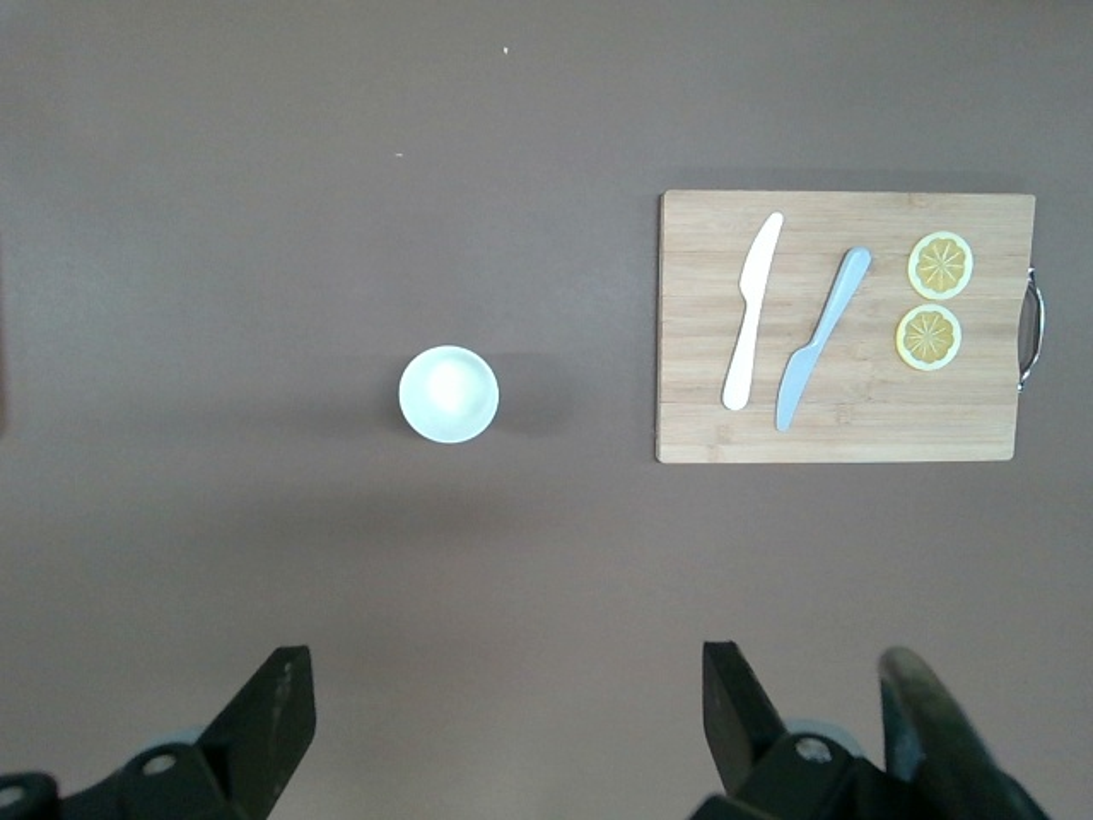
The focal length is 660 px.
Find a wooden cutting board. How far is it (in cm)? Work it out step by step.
Location: (871, 409)
Opposite edges: (660, 327), (1018, 327)
Size in the image = 1018 - 660 = 358 px
Actual size ~ 32.1 cm
Distance = focal length * actual size / size in the image = 660 * 32.1 / 358 = 59.2 cm
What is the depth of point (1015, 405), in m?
0.593
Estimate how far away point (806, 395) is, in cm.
58.5
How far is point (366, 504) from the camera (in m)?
0.603
